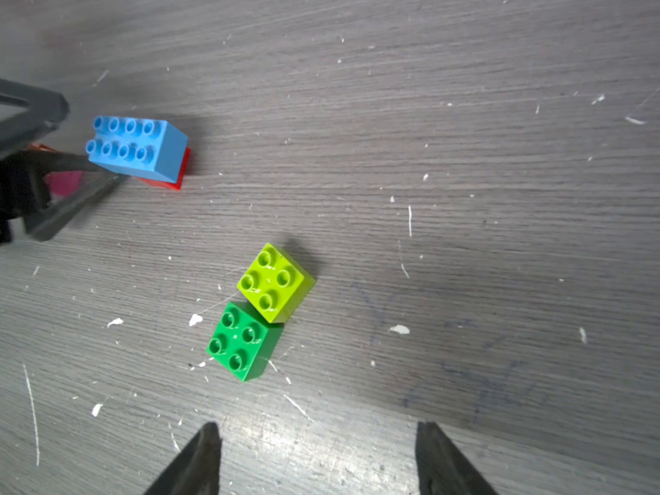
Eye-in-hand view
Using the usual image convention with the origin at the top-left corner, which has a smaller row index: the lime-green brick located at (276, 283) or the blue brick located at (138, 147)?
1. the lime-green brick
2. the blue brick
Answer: 2
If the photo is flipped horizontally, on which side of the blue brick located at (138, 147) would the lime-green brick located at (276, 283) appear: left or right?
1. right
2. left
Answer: 2
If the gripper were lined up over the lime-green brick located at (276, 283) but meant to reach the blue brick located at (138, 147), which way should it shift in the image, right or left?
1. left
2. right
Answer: 1
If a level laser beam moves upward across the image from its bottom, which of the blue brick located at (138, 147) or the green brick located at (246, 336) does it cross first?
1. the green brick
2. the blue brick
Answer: 1
